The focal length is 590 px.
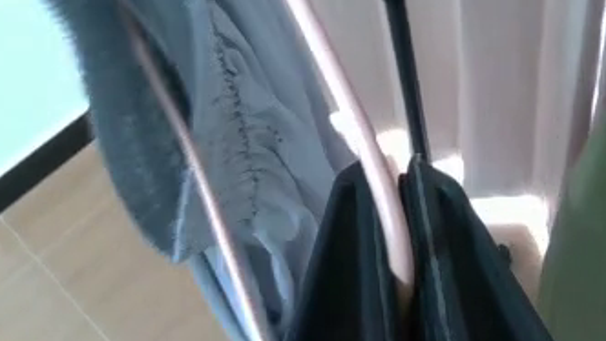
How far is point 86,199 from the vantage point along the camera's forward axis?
67.56 inches

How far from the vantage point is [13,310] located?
5.098ft

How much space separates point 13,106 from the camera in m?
1.782

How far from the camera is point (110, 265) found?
1551 mm

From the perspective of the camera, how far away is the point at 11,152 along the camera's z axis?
182.6 centimetres

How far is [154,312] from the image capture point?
141.6cm

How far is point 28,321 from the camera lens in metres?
1.517
